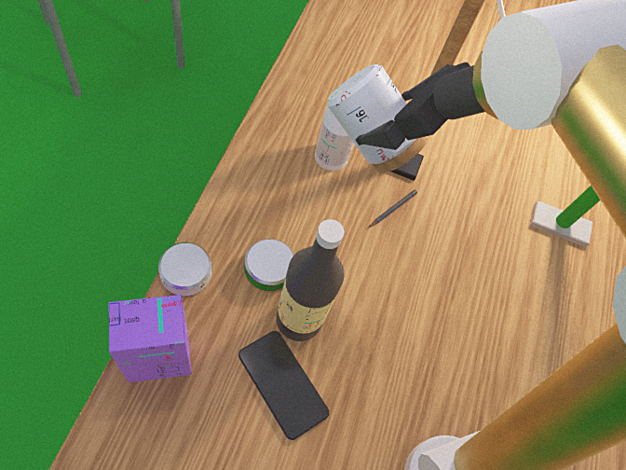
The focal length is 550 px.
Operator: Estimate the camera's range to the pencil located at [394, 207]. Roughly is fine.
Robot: 102 centimeters
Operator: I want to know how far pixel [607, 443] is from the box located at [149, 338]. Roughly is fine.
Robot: 50 centimeters
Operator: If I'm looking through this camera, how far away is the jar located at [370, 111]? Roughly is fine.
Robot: 66 centimeters
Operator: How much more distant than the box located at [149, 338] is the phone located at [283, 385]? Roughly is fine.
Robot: 15 centimeters
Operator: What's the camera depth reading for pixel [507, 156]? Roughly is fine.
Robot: 113 centimeters
